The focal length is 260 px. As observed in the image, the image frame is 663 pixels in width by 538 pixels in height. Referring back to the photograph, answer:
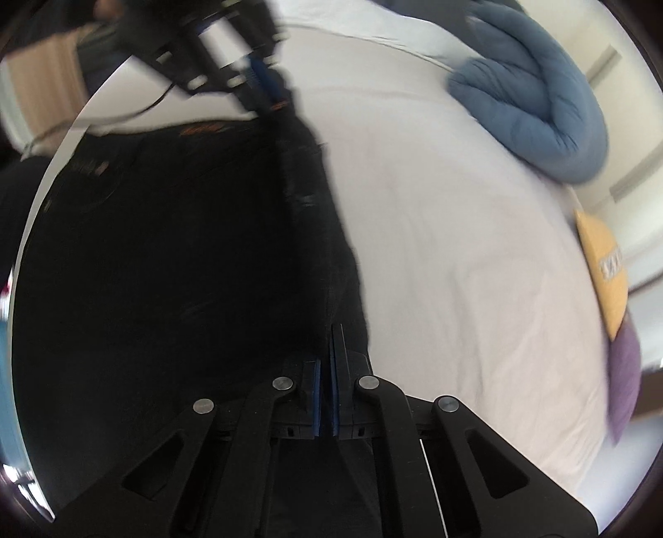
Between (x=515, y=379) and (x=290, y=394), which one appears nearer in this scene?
(x=290, y=394)

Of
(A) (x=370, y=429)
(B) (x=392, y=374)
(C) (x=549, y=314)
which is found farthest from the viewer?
(C) (x=549, y=314)

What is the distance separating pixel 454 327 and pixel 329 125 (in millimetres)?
382

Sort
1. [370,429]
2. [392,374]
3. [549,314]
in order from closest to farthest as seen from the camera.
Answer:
[370,429], [392,374], [549,314]

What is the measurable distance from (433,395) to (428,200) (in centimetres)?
29.5

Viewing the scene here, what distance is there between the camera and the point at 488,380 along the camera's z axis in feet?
1.01

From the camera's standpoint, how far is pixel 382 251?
33.1 centimetres

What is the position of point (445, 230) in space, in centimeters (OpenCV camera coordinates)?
(18.2, -8.1, 37.7)

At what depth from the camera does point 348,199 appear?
345 millimetres

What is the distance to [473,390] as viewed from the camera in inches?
11.68

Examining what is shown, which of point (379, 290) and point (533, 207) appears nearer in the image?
point (379, 290)

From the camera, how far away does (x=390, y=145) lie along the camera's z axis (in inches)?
16.33

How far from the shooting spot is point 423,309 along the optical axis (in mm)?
318

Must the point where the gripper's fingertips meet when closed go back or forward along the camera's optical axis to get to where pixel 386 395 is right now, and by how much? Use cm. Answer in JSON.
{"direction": "back", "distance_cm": 5.5}

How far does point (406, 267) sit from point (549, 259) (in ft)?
1.48

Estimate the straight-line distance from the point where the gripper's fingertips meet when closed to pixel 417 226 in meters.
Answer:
0.29

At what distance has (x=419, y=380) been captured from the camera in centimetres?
28.5

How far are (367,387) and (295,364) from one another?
0.102 ft

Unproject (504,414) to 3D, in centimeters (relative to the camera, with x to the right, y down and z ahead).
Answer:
(26.8, 20.5, 29.5)

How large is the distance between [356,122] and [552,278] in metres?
0.55

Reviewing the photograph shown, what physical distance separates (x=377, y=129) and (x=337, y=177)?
17.1 centimetres

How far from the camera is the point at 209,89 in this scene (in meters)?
0.16

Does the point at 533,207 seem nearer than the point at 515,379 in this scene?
No

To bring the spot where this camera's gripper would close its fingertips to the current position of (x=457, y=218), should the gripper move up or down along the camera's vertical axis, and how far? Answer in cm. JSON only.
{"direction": "up", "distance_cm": 14.4}

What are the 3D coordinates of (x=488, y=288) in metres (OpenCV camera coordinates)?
(0.255, 0.011, 0.363)

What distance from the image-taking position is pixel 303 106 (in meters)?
0.40

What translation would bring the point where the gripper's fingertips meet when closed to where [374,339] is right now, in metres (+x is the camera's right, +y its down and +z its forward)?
(0.049, 0.029, 0.160)
